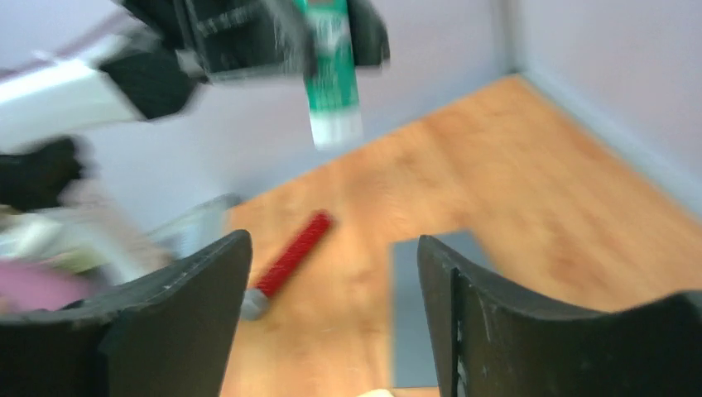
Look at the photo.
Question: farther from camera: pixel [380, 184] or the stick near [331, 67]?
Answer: pixel [380, 184]

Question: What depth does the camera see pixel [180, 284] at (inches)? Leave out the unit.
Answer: 3.6

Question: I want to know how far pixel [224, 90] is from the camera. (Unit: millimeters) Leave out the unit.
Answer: 723

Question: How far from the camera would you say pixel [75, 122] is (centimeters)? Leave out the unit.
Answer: 31.2

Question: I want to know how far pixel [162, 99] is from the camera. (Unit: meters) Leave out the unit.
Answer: 0.279

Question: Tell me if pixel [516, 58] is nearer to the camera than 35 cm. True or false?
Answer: false

